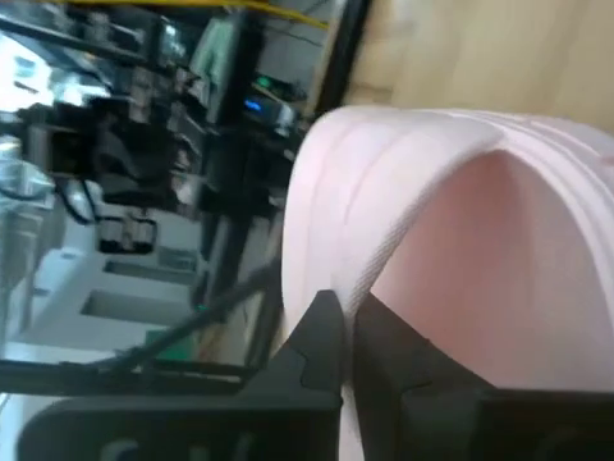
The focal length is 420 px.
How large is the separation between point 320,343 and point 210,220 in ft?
3.308

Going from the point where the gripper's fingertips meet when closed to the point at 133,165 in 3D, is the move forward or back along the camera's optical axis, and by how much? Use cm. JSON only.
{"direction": "forward", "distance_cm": 26.8}

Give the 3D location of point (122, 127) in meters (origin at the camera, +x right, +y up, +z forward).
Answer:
(-0.173, 0.096, 0.387)

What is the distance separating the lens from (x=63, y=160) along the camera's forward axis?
15.32 inches

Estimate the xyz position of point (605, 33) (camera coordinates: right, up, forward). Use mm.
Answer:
(115, 75, 158)

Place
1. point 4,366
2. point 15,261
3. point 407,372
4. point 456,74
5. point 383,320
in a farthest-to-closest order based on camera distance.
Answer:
point 15,261
point 4,366
point 456,74
point 383,320
point 407,372

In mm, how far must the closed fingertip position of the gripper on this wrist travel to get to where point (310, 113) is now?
544

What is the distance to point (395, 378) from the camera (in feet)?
0.209

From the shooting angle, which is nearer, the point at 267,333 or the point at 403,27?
the point at 403,27

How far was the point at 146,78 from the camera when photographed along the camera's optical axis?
1.296 ft

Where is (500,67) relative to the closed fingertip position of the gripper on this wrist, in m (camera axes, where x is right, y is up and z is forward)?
(0.088, 0.102, 0.100)

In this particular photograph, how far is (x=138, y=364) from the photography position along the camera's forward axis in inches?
23.35

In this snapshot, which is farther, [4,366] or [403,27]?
[4,366]

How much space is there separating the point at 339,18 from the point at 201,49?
17.53 inches

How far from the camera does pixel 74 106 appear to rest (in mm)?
386

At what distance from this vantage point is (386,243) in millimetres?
92

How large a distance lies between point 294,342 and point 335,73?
1.794ft

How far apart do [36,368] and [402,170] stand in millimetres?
648

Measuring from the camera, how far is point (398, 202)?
94 mm

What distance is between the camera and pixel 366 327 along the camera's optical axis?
82 millimetres

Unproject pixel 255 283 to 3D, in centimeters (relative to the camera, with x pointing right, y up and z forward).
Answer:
(-7.5, -7.7, 60.4)

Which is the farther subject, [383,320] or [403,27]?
[403,27]

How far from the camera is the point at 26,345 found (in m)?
4.633

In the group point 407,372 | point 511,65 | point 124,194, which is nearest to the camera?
point 407,372

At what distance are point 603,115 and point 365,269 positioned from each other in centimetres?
12.3

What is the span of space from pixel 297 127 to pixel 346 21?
6.27 inches

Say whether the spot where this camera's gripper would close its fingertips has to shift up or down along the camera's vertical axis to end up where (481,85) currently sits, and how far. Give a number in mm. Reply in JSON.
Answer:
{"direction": "up", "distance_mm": 97}
